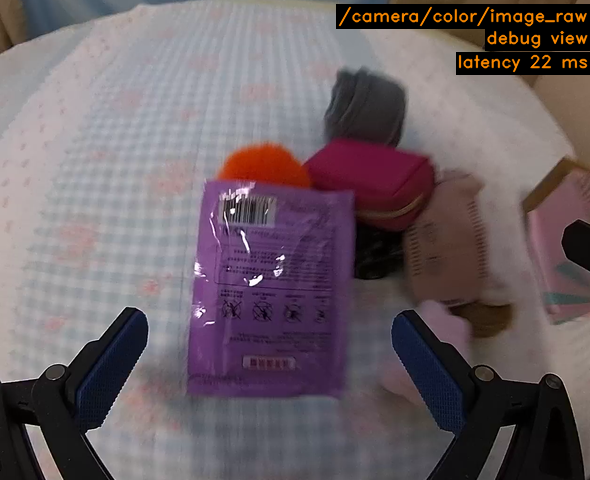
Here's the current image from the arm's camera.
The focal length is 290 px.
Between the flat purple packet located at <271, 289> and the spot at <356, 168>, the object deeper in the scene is the spot at <356, 168>.
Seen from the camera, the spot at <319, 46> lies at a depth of 44.1 cm.
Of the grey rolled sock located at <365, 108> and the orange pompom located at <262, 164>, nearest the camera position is the orange pompom.
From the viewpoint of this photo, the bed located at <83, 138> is 25.5 cm away.
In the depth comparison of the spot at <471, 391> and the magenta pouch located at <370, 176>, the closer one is the spot at <471, 391>.
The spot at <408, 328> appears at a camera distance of 10.4 cm.
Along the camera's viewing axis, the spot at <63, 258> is 18.7 cm out.
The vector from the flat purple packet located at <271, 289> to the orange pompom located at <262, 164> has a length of 8.7 cm.
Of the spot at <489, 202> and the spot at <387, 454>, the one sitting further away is the spot at <489, 202>.
